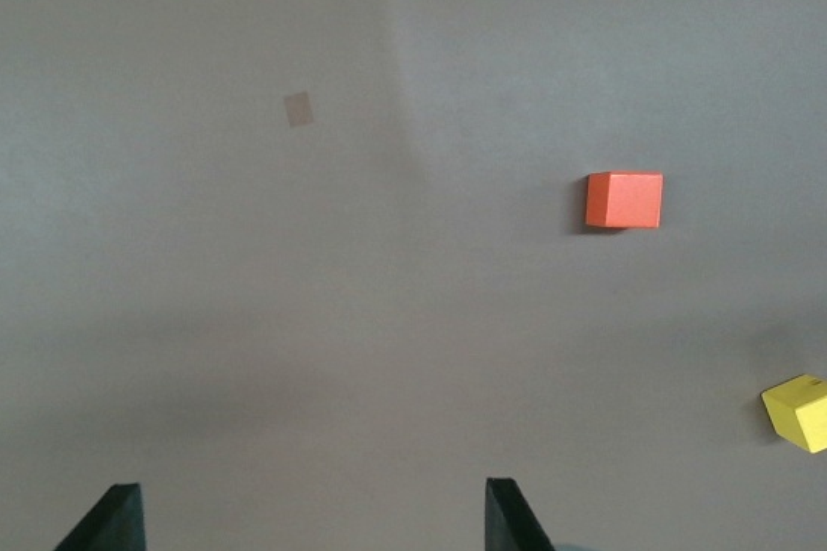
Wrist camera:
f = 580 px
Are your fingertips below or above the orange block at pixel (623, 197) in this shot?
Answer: In the shot, the fingertips are below the orange block at pixel (623, 197).
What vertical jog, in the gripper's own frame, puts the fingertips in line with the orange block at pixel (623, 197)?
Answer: Go 0.098 m up.
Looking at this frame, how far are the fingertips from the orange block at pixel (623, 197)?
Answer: I estimate 0.447 m.
